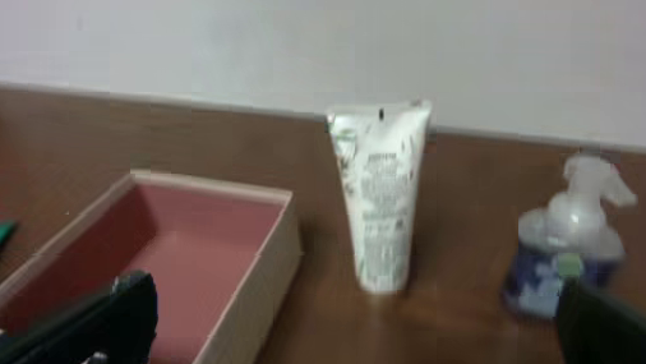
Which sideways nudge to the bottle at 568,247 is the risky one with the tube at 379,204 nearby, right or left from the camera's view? left
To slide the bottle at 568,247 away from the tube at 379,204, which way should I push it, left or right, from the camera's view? right
